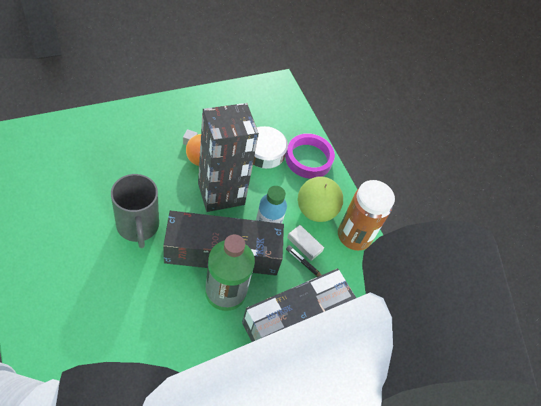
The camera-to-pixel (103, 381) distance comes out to 38 cm.
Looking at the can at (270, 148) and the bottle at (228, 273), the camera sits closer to the bottle.
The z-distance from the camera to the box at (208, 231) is 91 cm.
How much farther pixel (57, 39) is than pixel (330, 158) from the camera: 117 cm.
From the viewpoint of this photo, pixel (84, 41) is 239 cm away.
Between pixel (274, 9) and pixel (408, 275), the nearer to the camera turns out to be pixel (408, 275).
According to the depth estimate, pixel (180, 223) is 91 cm from the camera.
